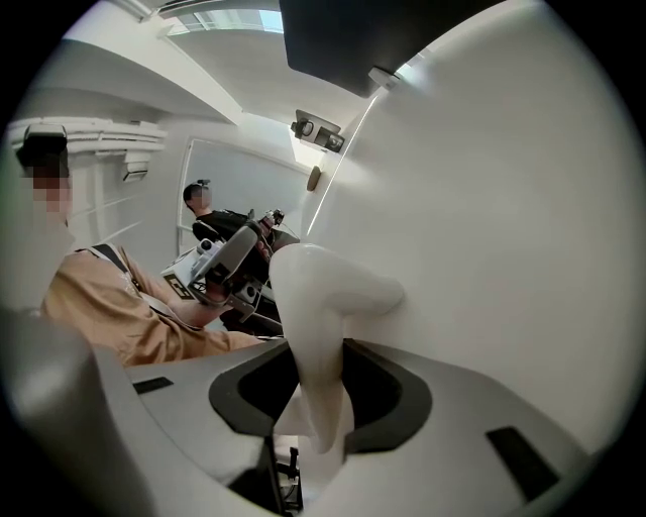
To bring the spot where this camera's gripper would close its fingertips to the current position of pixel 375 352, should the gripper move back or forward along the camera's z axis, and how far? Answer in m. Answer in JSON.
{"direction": "back", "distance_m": 0.029}

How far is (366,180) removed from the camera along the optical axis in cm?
23.4

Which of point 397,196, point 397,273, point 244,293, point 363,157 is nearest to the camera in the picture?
point 397,273

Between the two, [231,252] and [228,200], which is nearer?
[231,252]

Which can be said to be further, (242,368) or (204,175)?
(204,175)

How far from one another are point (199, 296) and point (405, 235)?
280 millimetres

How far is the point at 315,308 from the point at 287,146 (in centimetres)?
183.5

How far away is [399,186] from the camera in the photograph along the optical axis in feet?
0.49

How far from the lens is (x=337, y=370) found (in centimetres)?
9.3

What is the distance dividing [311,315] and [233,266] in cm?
14.7

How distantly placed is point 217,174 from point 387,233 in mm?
2013

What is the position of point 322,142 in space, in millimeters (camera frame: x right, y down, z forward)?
(-2, -475, 522)

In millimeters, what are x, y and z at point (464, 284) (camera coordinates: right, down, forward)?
(79, 13, 66)

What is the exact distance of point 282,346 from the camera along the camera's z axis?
0.283 ft

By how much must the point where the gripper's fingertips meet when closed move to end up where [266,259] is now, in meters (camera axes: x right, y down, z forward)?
(-0.085, -0.056, 0.136)

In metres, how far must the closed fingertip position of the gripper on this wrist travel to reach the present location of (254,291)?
0.18

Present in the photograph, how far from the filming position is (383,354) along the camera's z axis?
0.07 m

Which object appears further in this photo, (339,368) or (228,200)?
(228,200)

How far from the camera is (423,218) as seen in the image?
110mm

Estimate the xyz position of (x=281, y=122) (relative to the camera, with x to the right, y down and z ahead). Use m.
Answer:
(-0.441, -1.459, 1.249)

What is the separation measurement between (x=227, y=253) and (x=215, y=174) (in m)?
1.91

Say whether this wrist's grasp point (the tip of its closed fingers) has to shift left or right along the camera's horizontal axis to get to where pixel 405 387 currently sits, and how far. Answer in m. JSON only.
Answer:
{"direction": "right", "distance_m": 0.040}

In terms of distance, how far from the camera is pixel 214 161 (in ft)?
4.36

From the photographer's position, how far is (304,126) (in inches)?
18.15

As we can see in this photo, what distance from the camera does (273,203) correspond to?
156.7 cm

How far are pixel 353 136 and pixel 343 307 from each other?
1.740 feet

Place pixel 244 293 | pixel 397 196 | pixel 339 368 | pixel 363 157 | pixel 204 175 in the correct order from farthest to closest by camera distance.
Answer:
1. pixel 204 175
2. pixel 363 157
3. pixel 244 293
4. pixel 397 196
5. pixel 339 368
